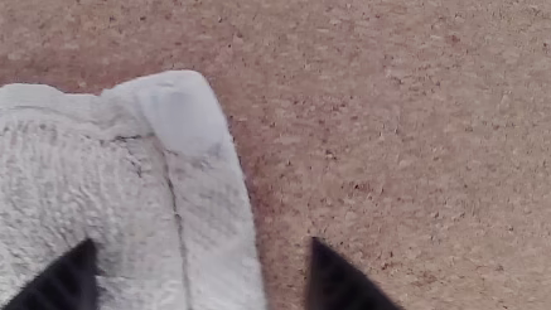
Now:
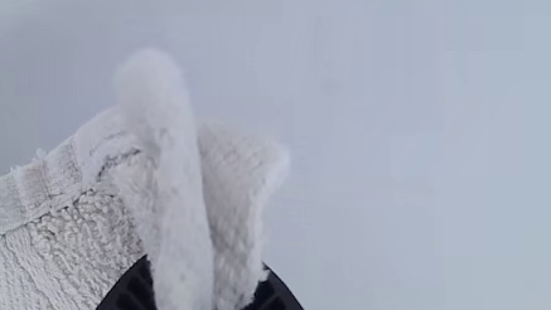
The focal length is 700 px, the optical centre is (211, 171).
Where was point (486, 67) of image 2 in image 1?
out of view
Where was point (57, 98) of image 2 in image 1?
out of view
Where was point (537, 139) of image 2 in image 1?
out of view
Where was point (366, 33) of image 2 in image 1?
out of view
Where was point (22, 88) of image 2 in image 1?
out of view
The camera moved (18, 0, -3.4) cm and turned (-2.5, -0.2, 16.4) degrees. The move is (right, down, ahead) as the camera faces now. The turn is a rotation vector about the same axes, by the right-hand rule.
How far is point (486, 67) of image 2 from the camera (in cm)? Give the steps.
Match in image 1: out of view, so can't triangulate
Depth ~ 16.0 cm
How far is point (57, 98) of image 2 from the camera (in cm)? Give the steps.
Match in image 1: out of view, so can't triangulate
Depth ~ 16.4 cm
